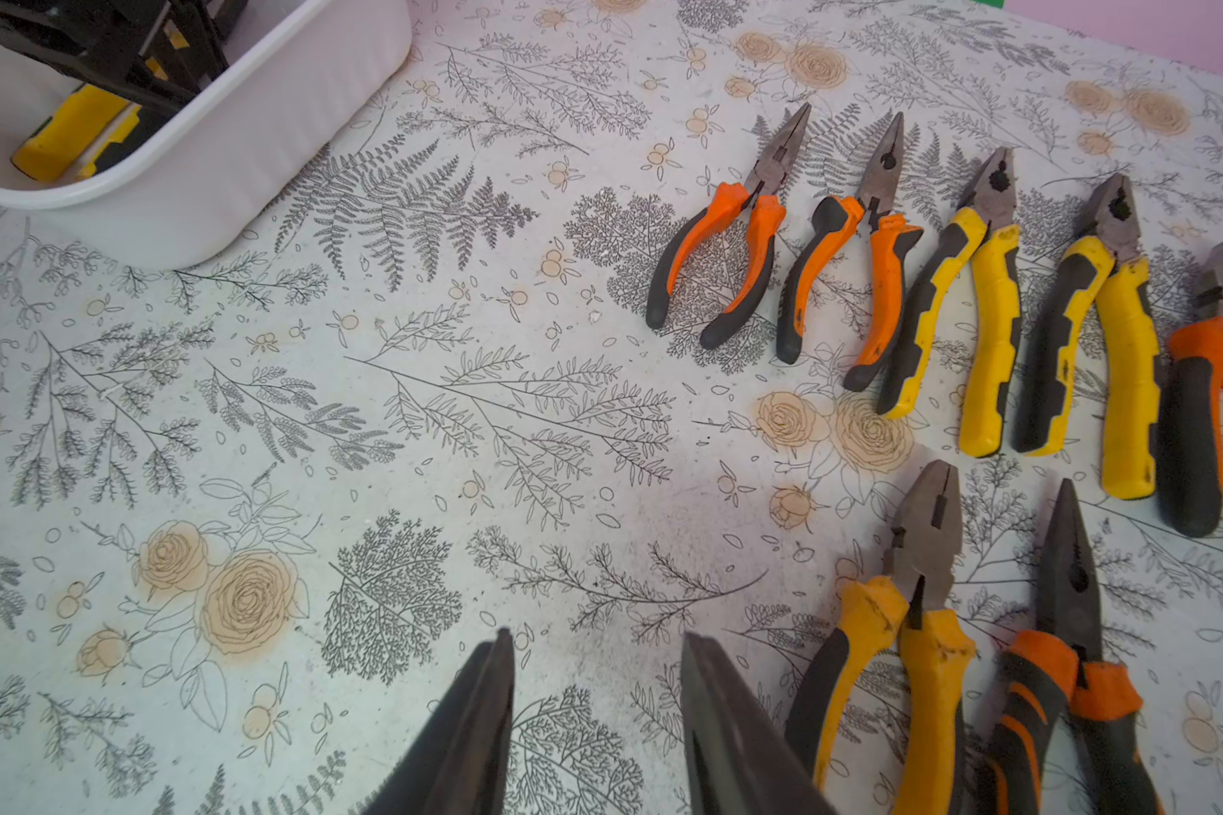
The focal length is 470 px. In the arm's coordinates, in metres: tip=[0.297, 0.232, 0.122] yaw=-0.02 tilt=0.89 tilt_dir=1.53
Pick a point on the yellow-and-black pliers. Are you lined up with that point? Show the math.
Yellow-and-black pliers: at (981, 238)
Spot straight below the gripper: (585, 653)
Gap right in the image ≈ 0.204 m
Gap up in the image ≈ 0.184 m
Image right, in the arm's axes = (cos(yaw), sin(yaw)) = (cos(-0.02), sin(-0.02)) = (1.000, -0.020)
Image up, in the arm's axes = (-sin(yaw), cos(yaw)) = (0.020, 1.000)
Move = gap right · image right + gap up · image up = 0.204 · (1.000, -0.020) + 0.184 · (0.020, 1.000) = (0.208, 0.180) m
Target = tip + move = (0.297, 0.232) + (0.208, 0.180) = (0.505, 0.412) m
Distance to move = √(0.208² + 0.180²) = 0.275 m
Lined up (within 0.02 m)? 0.275 ≥ 0.02, so no
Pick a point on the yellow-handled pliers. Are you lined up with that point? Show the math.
Yellow-handled pliers: at (897, 605)
Spot straight below the gripper: (585, 653)
Gap right in the image ≈ 0.121 m
Gap up in the image ≈ 0.017 m
Image right, in the arm's axes = (cos(yaw), sin(yaw)) = (cos(-0.02), sin(-0.02)) = (1.000, -0.020)
Image up, in the arm's axes = (-sin(yaw), cos(yaw)) = (0.020, 1.000)
Move = gap right · image right + gap up · image up = 0.121 · (1.000, -0.020) + 0.017 · (0.020, 1.000) = (0.121, 0.015) m
Target = tip + move = (0.297, 0.232) + (0.121, 0.015) = (0.418, 0.247) m
Distance to move = √(0.121² + 0.015²) = 0.122 m
Lined up (within 0.02 m)? 0.122 ≥ 0.02, so no
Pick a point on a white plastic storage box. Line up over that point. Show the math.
White plastic storage box: at (315, 49)
Spot straight below the gripper: (585, 653)
Gap right in the image ≈ -0.147 m
Gap up in the image ≈ 0.266 m
Image right, in the arm's axes = (cos(yaw), sin(yaw)) = (cos(-0.02), sin(-0.02)) = (1.000, -0.020)
Image up, in the arm's axes = (-sin(yaw), cos(yaw)) = (0.020, 1.000)
Move = gap right · image right + gap up · image up = -0.147 · (1.000, -0.020) + 0.266 · (0.020, 1.000) = (-0.142, 0.269) m
Target = tip + move = (0.297, 0.232) + (-0.142, 0.269) = (0.155, 0.501) m
Distance to move = √((-0.142)² + 0.269²) = 0.304 m
Lined up to begin with (within 0.02 m)? 0.304 ≥ 0.02, so no
